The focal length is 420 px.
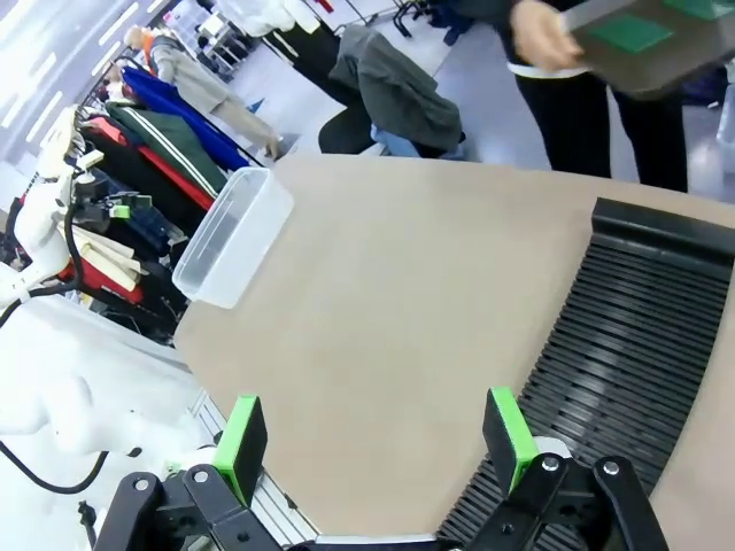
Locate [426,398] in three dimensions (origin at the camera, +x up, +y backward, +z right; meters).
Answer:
(-0.145, -0.506, 0.073)

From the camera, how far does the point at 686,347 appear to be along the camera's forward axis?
32.2 centimetres

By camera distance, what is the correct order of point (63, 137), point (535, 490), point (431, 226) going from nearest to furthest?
point (535, 490) → point (431, 226) → point (63, 137)

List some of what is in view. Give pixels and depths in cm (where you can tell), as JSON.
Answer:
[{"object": "dark tray", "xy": [657, 67]}, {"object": "black rack", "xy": [643, 344], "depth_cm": 35.1}]

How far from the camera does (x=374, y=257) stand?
68.6cm

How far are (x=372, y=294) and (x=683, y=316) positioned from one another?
0.444 metres

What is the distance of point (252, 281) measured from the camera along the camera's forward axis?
89.6 centimetres

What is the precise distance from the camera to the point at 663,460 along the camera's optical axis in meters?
0.289

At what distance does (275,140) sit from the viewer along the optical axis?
2.888 metres

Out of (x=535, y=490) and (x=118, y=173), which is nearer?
(x=535, y=490)

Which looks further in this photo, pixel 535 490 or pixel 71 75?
pixel 71 75

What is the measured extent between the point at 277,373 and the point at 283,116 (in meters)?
3.298

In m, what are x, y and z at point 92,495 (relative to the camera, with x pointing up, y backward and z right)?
(-0.945, -1.390, -1.231)

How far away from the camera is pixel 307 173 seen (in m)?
0.964

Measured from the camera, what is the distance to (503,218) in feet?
1.839

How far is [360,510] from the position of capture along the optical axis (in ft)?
1.589

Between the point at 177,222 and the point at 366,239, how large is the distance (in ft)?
4.288

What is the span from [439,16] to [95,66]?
3.663 m
